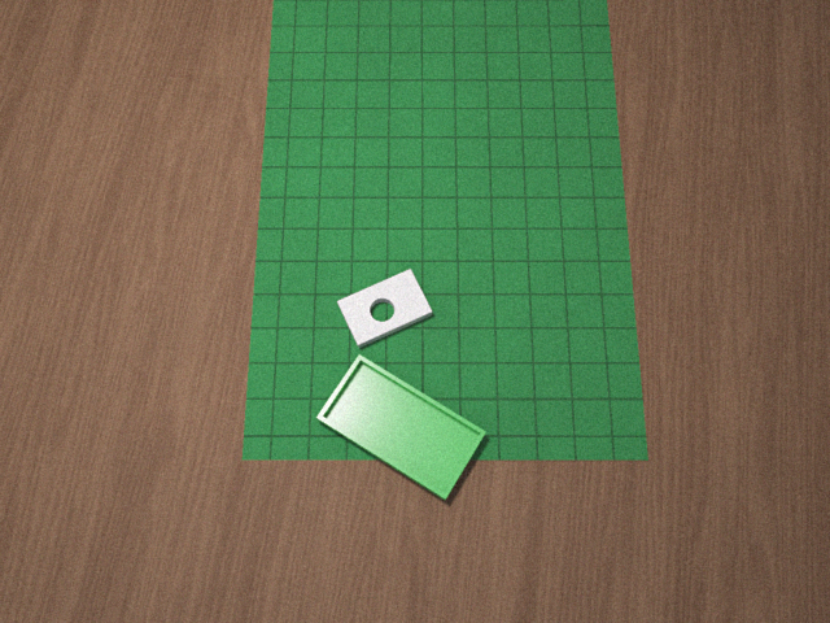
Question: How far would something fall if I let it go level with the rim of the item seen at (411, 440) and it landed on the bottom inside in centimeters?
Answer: 0.8 centimetres

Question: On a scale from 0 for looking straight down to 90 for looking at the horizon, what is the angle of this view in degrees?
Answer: 19 degrees

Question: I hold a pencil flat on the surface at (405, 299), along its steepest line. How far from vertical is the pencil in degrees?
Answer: 90 degrees

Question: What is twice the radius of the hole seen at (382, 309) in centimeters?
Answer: 1.9 centimetres

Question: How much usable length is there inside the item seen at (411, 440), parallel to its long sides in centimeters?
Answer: 10.3 centimetres

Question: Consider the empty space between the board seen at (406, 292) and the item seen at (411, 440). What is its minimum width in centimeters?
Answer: 0.8 centimetres

